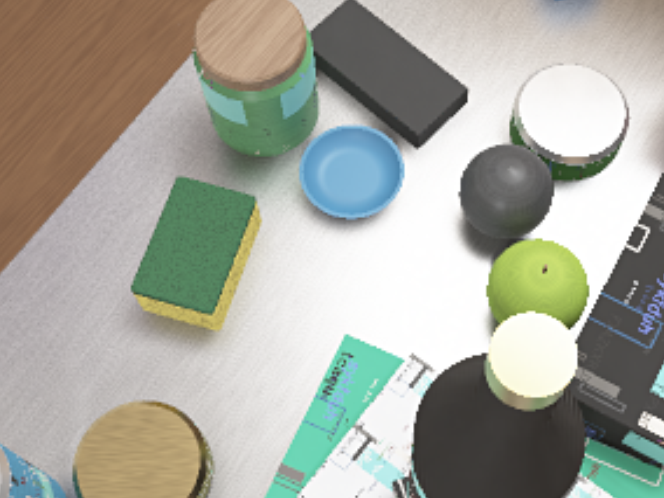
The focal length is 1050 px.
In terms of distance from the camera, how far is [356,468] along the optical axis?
660 mm

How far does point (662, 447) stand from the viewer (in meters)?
0.629

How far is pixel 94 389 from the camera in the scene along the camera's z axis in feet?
2.380

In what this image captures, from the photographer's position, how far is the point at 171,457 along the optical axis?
66.8 cm

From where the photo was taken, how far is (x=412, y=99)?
78.0 cm

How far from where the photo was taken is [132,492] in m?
0.661

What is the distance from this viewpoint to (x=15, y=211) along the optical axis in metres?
1.671

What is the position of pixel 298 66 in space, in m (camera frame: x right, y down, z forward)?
(-0.022, -0.122, 0.713)

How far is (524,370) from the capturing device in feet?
1.139

